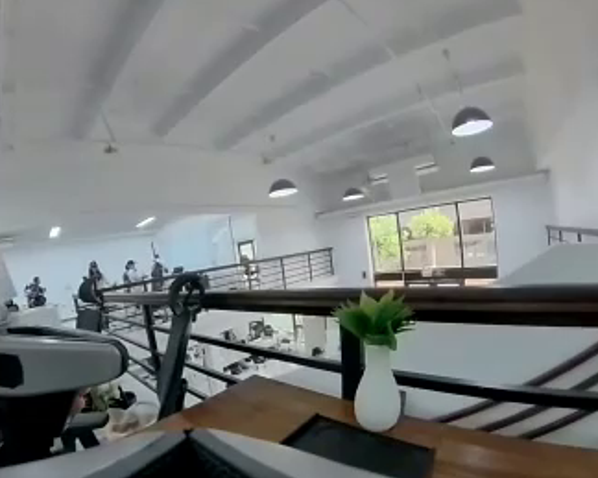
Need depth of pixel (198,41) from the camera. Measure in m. 2.86
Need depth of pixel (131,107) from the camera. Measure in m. 3.47
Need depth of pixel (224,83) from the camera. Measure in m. 3.76
